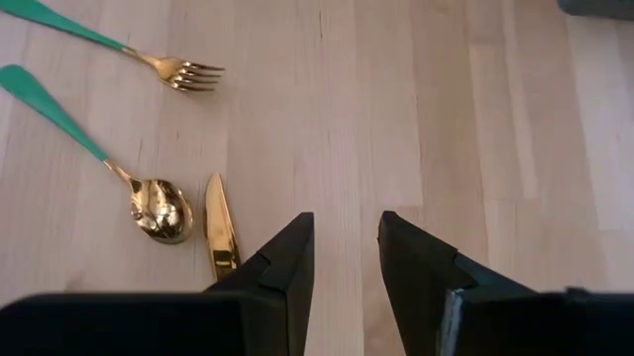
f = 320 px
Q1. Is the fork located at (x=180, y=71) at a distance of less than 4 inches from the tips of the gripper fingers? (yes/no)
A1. no

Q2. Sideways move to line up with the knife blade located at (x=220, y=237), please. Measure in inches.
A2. 2.9 inches left

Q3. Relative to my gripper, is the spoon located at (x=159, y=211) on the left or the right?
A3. left

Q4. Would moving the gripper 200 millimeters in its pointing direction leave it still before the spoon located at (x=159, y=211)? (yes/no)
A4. no

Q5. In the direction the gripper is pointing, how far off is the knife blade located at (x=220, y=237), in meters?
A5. 0.087 meters

